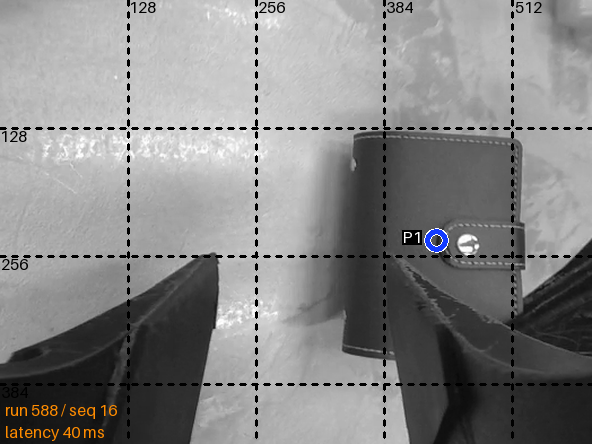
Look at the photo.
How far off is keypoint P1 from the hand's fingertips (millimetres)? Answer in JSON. {"estimate_mm": 74}
